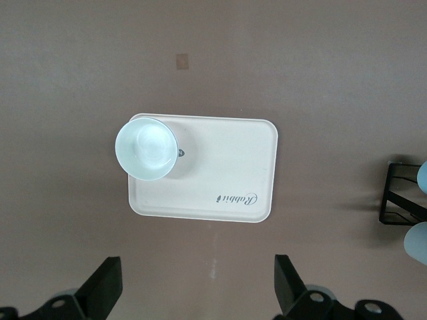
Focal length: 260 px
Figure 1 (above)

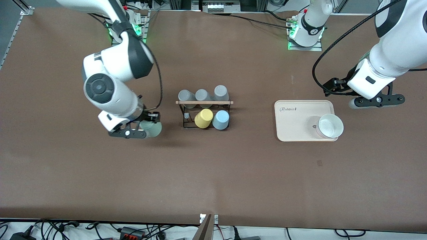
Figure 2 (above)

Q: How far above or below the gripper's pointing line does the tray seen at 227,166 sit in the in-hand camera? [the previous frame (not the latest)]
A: The tray seen at 227,166 is 2.0 cm up.
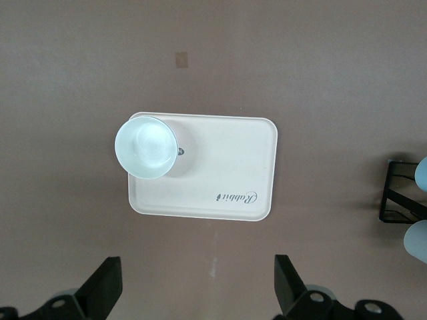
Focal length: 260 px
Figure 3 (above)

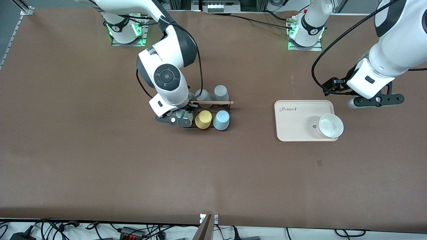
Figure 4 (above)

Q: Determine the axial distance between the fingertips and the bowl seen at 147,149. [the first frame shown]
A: 37.2 cm forward.
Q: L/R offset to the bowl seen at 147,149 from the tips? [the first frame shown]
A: Probably 13.0 cm to the left.
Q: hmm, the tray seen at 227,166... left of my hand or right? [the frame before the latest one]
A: Right, no doubt.
